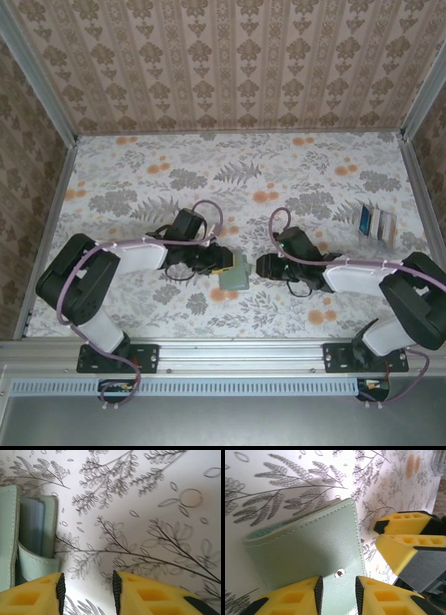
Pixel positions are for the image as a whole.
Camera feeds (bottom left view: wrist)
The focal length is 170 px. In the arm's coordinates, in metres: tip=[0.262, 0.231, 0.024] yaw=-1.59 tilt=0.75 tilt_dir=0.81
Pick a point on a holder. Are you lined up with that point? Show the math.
Holder: at (1, 538)
Spot straight below the gripper: (99, 573)
Gap right in the picture ≈ -0.074 m
Gap up in the picture ≈ 0.022 m
Picture right, in the arm's axes = (cos(yaw), sin(yaw)) = (cos(-1.59), sin(-1.59)) = (-0.019, -1.000)
Picture up, in the arm's axes = (-sin(yaw), cos(yaw)) = (1.000, -0.019)
Move = gap right * picture right + gap up * picture up = -0.074 * (-0.019, -1.000) + 0.022 * (1.000, -0.019) = (0.023, 0.074) m
Goal = tip + move = (0.262, 0.231) + (0.023, 0.074) = (0.285, 0.305) m
Distance to move = sqrt(0.023^2 + 0.074^2) = 0.077 m
Lined up (within 0.02 m)? 0.077 >= 0.02, so no
